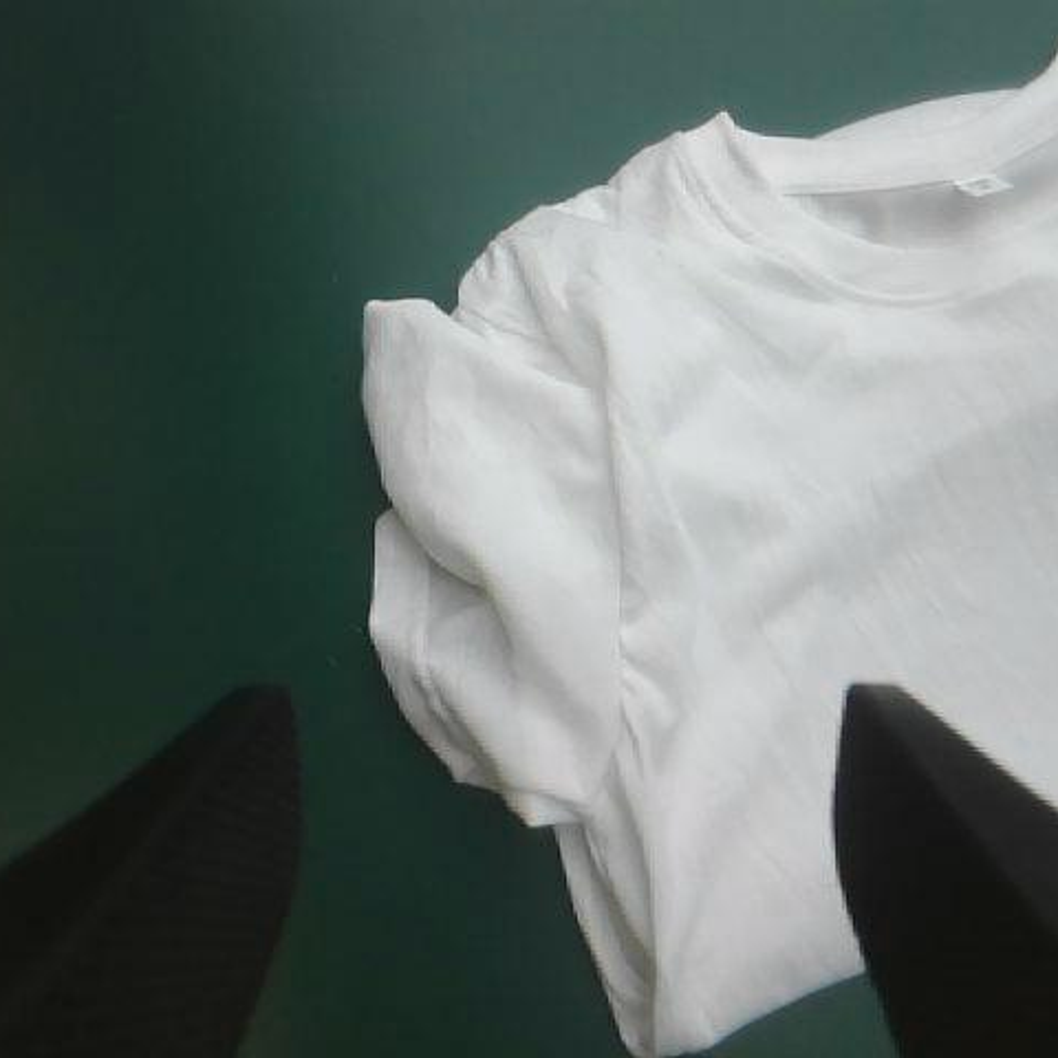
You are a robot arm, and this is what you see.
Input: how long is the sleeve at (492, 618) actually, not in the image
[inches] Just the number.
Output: 7.4
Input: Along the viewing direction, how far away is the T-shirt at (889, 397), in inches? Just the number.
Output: 15.4
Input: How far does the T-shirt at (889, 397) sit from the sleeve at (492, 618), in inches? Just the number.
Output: 6.4
